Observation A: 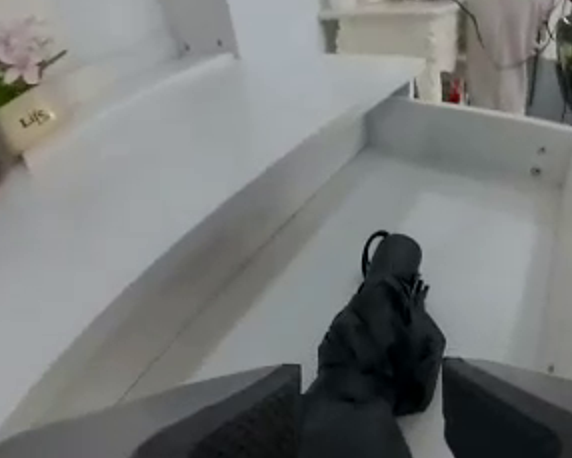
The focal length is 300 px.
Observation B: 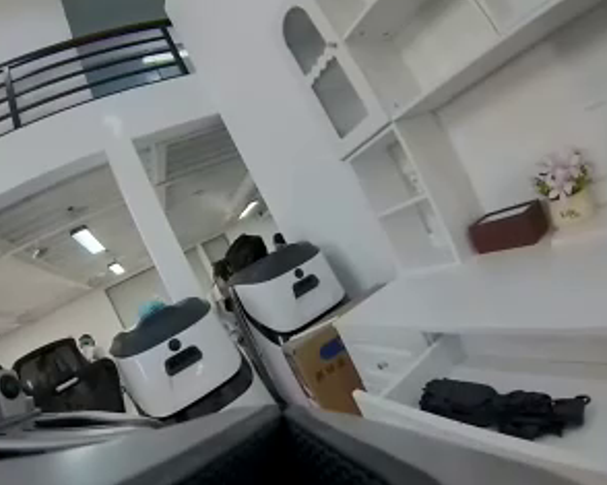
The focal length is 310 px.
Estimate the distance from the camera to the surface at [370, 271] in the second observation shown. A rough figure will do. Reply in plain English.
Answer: The camera is separated from the surface at [370, 271] in the second observation shown by 176 centimeters.
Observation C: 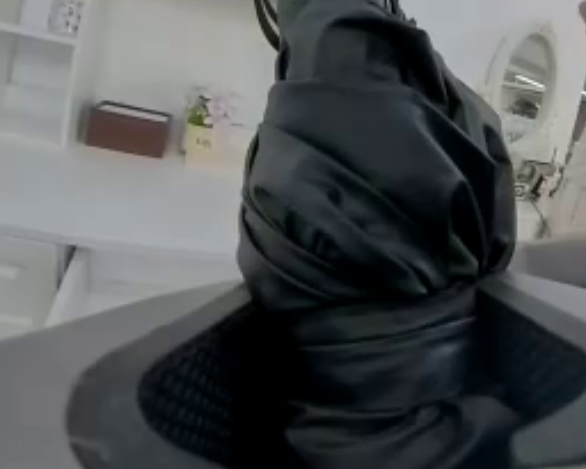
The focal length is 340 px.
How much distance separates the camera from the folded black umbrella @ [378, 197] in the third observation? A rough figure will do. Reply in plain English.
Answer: Looking through the camera, the folded black umbrella @ [378, 197] in the third observation is about 9 centimeters away.
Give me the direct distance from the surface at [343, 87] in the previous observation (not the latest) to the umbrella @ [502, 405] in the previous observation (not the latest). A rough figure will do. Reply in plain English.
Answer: From the surface at [343, 87] in the previous observation (not the latest) to the umbrella @ [502, 405] in the previous observation (not the latest) it is 102 centimeters.
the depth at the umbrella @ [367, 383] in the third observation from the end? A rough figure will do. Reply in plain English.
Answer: From where the picture was taken, the umbrella @ [367, 383] in the third observation from the end is about 17 centimeters away.
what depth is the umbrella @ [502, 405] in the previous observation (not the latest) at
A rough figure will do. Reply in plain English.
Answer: The camera is separated from the umbrella @ [502, 405] in the previous observation (not the latest) by 42 centimeters.
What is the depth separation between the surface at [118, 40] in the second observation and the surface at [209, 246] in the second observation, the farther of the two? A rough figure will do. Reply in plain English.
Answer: Along the optical axis, the surface at [209, 246] in the second observation is offset behind the surface at [118, 40] in the second observation by 221 centimeters.
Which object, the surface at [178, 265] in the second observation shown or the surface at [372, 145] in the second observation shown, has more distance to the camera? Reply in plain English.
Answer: Of the pair the surface at [178, 265] in the second observation shown and the surface at [372, 145] in the second observation shown, the one farther out is the surface at [178, 265] in the second observation shown.
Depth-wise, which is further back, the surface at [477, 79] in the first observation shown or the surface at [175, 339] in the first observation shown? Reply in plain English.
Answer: Of the surface at [477, 79] in the first observation shown and the surface at [175, 339] in the first observation shown, the one sitting further away is the surface at [477, 79] in the first observation shown.
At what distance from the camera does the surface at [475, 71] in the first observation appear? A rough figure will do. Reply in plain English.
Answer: Seen from the camera, the surface at [475, 71] in the first observation lies at a depth of 84 centimeters.
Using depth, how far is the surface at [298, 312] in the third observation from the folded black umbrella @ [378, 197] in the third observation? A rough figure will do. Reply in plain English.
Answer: The direct distance between the surface at [298, 312] in the third observation and the folded black umbrella @ [378, 197] in the third observation works out to 4 centimeters.
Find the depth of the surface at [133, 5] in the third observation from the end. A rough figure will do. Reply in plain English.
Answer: The surface at [133, 5] in the third observation from the end lies at roughly 56 centimeters from the camera.
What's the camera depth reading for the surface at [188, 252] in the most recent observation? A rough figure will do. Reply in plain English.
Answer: The camera depth at the surface at [188, 252] in the most recent observation is 57 centimeters.
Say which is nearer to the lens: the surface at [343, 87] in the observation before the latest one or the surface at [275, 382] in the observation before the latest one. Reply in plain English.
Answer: Comparing the surface at [343, 87] in the observation before the latest one and the surface at [275, 382] in the observation before the latest one, the smaller distance from the camera belongs to the surface at [343, 87] in the observation before the latest one.
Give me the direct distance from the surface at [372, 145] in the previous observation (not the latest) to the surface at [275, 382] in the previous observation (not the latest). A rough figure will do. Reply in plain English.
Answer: Measured in 3D, the distance from the surface at [372, 145] in the previous observation (not the latest) to the surface at [275, 382] in the previous observation (not the latest) is 139 centimeters.
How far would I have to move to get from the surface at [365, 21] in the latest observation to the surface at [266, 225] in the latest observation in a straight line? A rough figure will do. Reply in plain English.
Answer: The distance separating the surface at [365, 21] in the latest observation and the surface at [266, 225] in the latest observation is roughly 6 centimeters.
